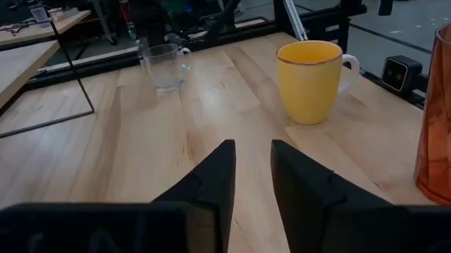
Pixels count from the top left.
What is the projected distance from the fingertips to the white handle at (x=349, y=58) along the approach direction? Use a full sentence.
Ignoring sideways offset, the white handle at (x=349, y=58) is ahead of the fingertips along the approach axis by 29.2 cm.
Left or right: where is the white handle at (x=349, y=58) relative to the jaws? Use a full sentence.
Horizontally, the white handle at (x=349, y=58) is offset from the gripper to the right.
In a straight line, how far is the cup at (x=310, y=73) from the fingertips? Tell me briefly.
The cup at (x=310, y=73) sits 25.2 cm from the gripper's fingertips.
